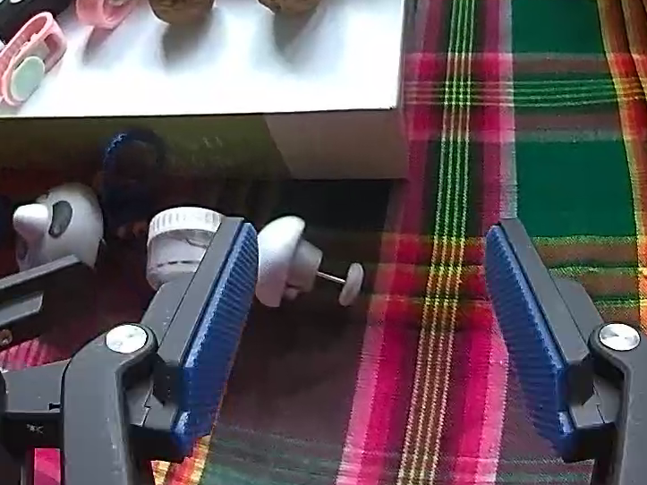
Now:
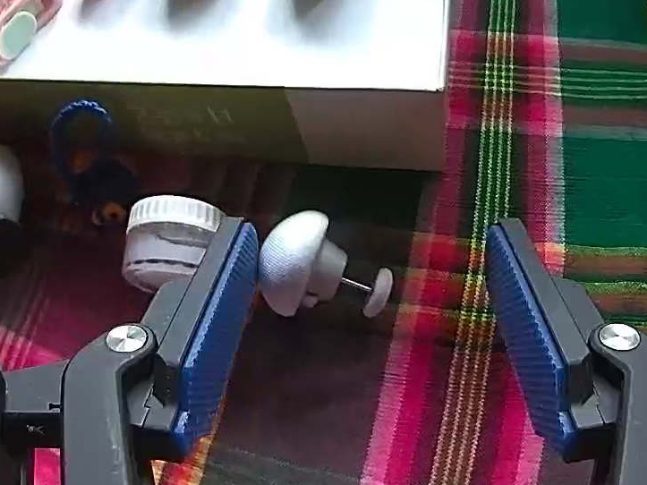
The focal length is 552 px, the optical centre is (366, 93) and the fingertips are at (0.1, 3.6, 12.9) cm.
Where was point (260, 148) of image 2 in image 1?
[247, 169]
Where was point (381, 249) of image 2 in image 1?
[353, 247]
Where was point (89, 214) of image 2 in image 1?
[116, 230]
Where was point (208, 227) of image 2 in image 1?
[210, 229]
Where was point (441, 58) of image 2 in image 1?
[393, 80]
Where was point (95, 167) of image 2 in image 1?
[115, 192]
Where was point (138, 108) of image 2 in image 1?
[140, 138]
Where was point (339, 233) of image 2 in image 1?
[315, 234]
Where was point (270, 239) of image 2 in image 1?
[260, 241]
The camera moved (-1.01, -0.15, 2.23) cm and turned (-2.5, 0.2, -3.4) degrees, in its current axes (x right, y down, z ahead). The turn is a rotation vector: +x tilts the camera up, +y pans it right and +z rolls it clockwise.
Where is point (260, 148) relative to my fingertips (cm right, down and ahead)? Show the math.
In image 1: (247, 169)
Lens distortion: too large to triangulate
Depth by eye ~ 15.2 cm
Right of the camera = (x - centre x) * depth / focal length = (260 - 366) * 15.2 / 552 = -2.9 cm
Down from the camera = (y - centre y) * depth / focal length = (148 - 93) * 15.2 / 552 = 1.5 cm
Offset = (right, down, depth) - fingertips = (-2.9, 1.5, 15.2) - (0.1, 3.6, 12.9) = (-3.0, -2.1, 2.3) cm
Between the fingers? no
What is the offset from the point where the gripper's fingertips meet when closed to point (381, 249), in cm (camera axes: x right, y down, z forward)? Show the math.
In image 1: (353, 247)
Lens distortion: small
With the camera's turn undone = (353, 247) rotated by (2.5, -0.2, 3.4) degrees = (343, 220)
Disparity in x = 343 - 381 = -38 px
Pixels from centre = 343 - 366 = -23 px
Depth = (focal length * move right - pixels from centre * move ahead) / disparity = (552 * (-1.01) - (-23) * 2.23) / (-38) = (-557.52 - (-51.29)) / (-38) = -506.23 / (-38) = 13.3 cm
Right of the camera = (x - centre x) * depth / focal length = (381 - 366) * 13.3 / 552 = 0.4 cm
Down from the camera = (y - centre y) * depth / focal length = (249 - 93) * 13.3 / 552 = 3.8 cm
Offset = (right, down, depth) - fingertips = (0.4, 3.8, 13.3) - (0.1, 3.6, 12.9) = (0.3, 0.2, 0.4) cm
Between the fingers? yes
